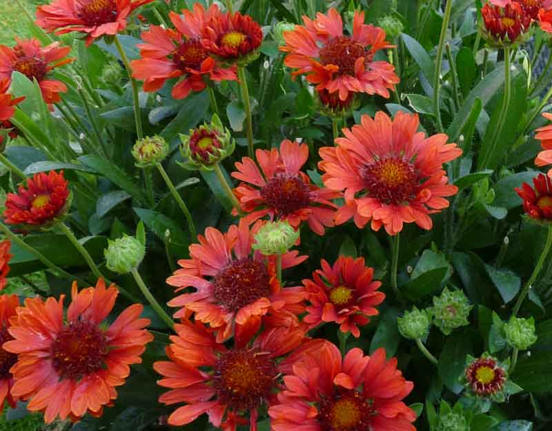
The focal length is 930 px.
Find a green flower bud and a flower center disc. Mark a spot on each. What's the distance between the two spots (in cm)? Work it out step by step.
Green flower bud: at (450, 310), depth ≈ 46.4 cm
Flower center disc: at (79, 349), depth ≈ 43.3 cm
Offset in the image plane ≈ 18.0 cm
Depth offset = 46.4 − 43.3 = 3.1 cm
Straight-line distance = √(offset in the image plane² + depth offset²) = √(18.0² + 3.1²) = 18.3 cm
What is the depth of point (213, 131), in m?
0.465
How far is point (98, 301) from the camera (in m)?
0.446
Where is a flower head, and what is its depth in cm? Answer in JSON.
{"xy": [74, 351], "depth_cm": 43.2}
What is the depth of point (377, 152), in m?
0.459
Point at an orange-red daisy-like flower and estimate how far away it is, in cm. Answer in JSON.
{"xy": [222, 374], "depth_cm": 43.3}
